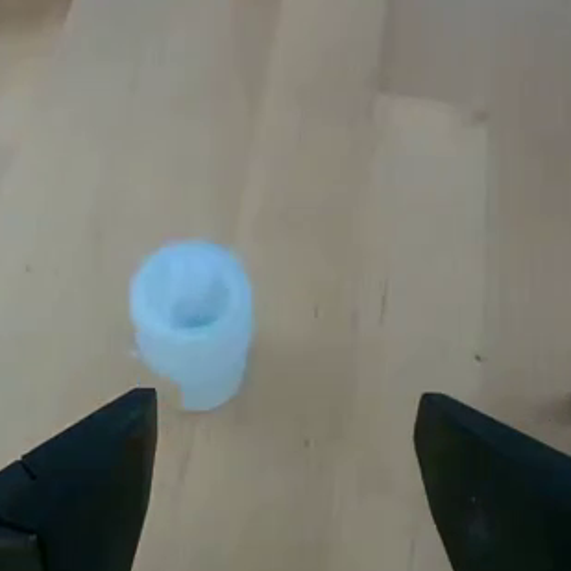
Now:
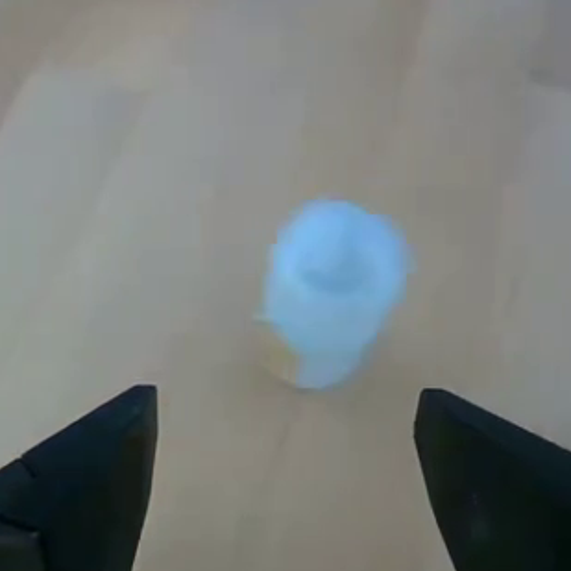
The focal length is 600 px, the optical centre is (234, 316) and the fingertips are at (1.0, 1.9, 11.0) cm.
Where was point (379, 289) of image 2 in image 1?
[237, 317]
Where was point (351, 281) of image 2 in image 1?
[208, 315]
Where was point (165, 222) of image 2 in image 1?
[45, 265]
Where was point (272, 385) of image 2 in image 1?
[166, 408]
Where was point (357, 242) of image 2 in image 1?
[206, 280]
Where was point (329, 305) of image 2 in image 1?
[193, 339]
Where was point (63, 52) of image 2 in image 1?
out of view
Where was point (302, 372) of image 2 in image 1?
[185, 399]
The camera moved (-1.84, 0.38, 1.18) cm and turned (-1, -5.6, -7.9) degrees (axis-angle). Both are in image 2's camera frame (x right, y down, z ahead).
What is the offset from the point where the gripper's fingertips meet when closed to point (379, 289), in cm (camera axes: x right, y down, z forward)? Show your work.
Match in image 1: (237, 317)
Lens distortion: small
Without the rotation = (237, 317) rotated by (1, 5.6, 7.9) degrees = (296, 311)
Shift in x = 296 − 379 = -83 px
Pixels from centre = 296 − 234 = 62 px
Depth = (focal length × move right − pixels from centre × move ahead) / shift = (600 × (-1.84) − 62 × 1.18) / (-83) = (-1104 − 73.16) / (-83) = -1177.16 / (-83) = 14.2 cm
Right of the camera = (x − centre x) × depth / focal length = (379 − 234) × 14.2 / 600 = 3.4 cm
Down from the camera = (y − centre y) × depth / focal length = (289 − 316) × 14.2 / 600 = -0.6 cm
From the fingertips = (right, down, depth) − fingertips = (3.4, -0.6, 14.2) − (1.0, 1.9, 11.0) = (2.4, -2.5, 3.2) cm
Between the fingers? no
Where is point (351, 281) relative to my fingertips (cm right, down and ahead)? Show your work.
Match in image 1: (208, 315)
Lens distortion: small
Without the rotation = (208, 315) rotated by (1, 5.6, 7.9) degrees = (268, 305)
Shift in x = 268 − 351 = -83 px
Pixels from centre = 268 − 234 = 34 px
Depth = (focal length × move right − pixels from centre × move ahead) / shift = (600 × (-1.84) − 34 × 1.18) / (-83) = (-1104 − 40.12) / (-83) = -1144.12 / (-83) = 13.8 cm
Right of the camera = (x − centre x) × depth / focal length = (351 − 234) × 13.8 / 600 = 2.7 cm
Down from the camera = (y − centre y) × depth / focal length = (281 − 316) × 13.8 / 600 = -0.8 cm
From the fingertips = (right, down, depth) − fingertips = (2.7, -0.8, 13.8) − (1.0, 1.9, 11.0) = (1.7, -2.7, 2.8) cm
Between the fingers? no
